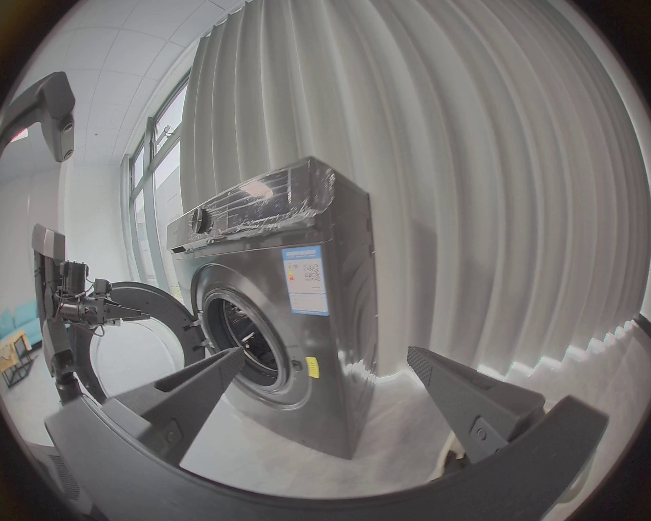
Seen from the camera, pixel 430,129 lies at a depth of 44 cm.
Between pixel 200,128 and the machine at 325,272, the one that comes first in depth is the machine at 325,272.
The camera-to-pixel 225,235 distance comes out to 31 cm.
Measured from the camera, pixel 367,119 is 52 cm away.
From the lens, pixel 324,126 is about 62 cm away.
